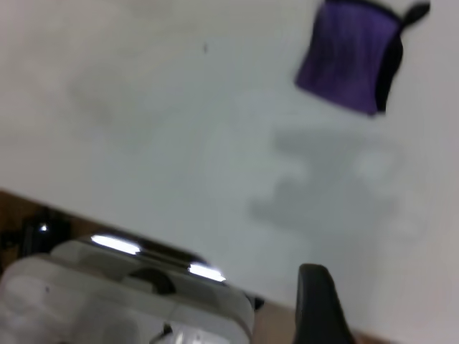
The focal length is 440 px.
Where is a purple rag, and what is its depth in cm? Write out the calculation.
Location: (351, 58)
Edge pixels: (313, 25), (401, 60)
Size in pixels = √((401 − 313)² + (60 − 25)²) = 95 px
Actual size ≈ 10.4 cm
Distance from the camera = focal length × actual size ÷ size in pixels = 440 × 10.4 ÷ 95 = 48.2 cm
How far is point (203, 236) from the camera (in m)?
0.525
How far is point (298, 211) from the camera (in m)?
0.510
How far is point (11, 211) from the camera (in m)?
1.516
